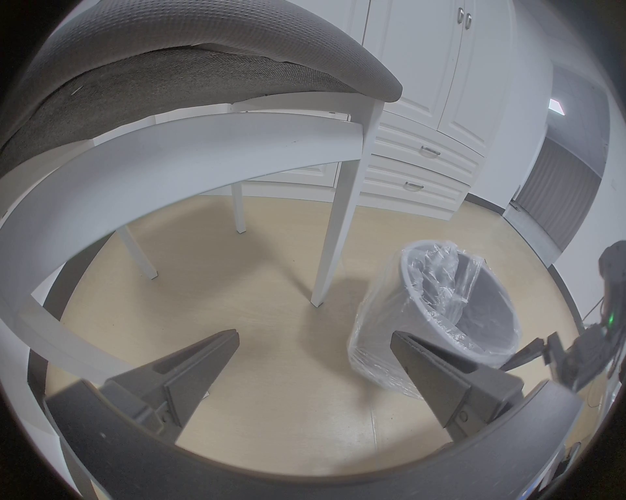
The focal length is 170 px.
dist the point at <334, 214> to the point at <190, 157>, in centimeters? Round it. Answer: 19
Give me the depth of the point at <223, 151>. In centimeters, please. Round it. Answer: 7
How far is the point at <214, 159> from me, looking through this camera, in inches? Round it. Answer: 3
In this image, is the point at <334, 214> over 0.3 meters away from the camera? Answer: no
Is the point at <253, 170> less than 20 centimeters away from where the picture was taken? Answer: yes
